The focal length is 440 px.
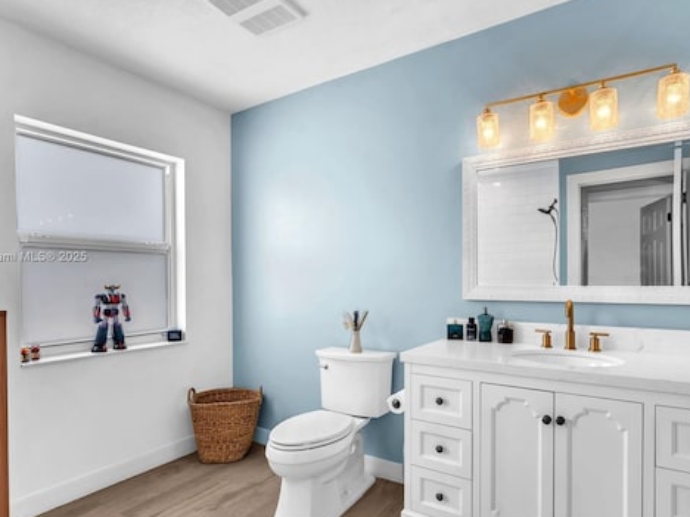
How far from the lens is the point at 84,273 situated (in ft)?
8.62

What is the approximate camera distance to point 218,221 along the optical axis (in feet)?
10.6

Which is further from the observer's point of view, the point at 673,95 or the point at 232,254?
the point at 232,254

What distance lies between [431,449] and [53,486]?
76.5 inches

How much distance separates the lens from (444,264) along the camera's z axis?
233cm

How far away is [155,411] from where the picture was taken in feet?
9.23

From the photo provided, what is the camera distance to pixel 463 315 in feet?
7.42

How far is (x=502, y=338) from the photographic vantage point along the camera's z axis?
6.83ft

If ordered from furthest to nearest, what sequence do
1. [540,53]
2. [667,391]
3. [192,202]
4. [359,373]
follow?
[192,202] → [359,373] → [540,53] → [667,391]

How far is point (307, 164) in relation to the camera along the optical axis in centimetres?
292

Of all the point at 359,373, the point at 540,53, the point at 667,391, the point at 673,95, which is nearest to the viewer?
the point at 667,391

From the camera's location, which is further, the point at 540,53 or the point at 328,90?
the point at 328,90

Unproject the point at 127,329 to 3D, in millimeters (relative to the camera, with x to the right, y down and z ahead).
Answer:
(-1347, 441, 2819)

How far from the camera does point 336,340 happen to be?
9.09 ft

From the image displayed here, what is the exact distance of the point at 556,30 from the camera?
200cm

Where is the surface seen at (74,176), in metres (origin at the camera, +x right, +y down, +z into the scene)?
(-1.53, -0.47, 2.59)

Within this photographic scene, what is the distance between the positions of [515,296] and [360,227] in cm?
100

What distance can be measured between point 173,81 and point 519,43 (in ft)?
6.80

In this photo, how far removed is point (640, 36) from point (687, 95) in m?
0.36

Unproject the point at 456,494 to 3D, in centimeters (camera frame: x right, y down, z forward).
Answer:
(47, 98, 180)

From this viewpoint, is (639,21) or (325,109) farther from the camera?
(325,109)

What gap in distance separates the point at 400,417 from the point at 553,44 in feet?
6.83

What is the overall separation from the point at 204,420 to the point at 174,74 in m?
2.15
